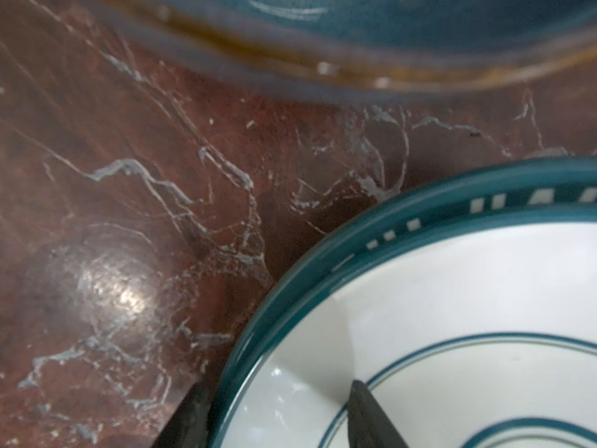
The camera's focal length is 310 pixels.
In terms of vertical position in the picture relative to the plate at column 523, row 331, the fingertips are further down.
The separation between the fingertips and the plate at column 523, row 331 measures 2.8 in.
